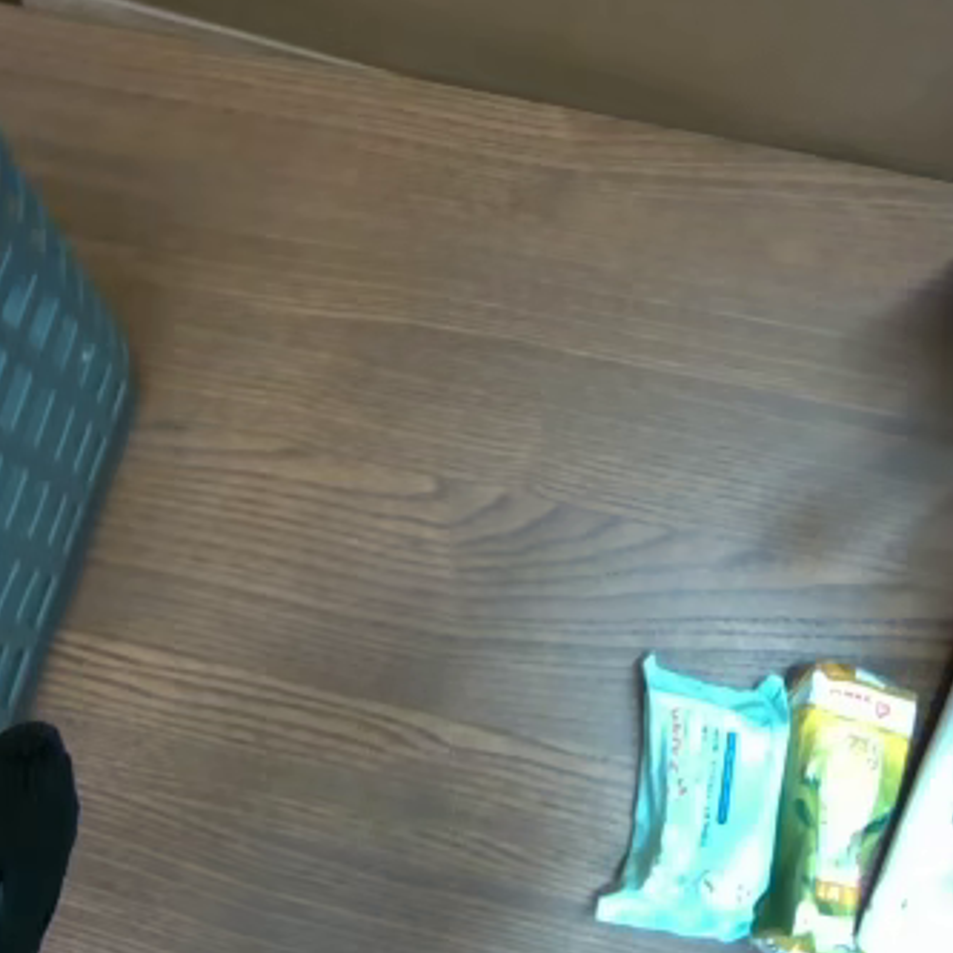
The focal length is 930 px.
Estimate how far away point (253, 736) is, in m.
0.474
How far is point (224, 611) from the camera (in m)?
0.493
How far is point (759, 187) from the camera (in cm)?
57.3
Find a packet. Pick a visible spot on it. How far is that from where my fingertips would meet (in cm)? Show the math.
Where the fingertips would meet: at (534, 779), depth ≈ 9.5 cm
Packet: at (716, 731), depth ≈ 44.6 cm
Forward = object depth − fingertip depth = 44.6 − 9.5 = 35.1 cm
Right of the fingertips ≈ 8.4 cm
Down from the fingertips ≈ 10.1 cm
Straight-line distance = √(forward² + right² + down²) = √(35.1² + 8.4² + 10.1²) = 37.5 cm
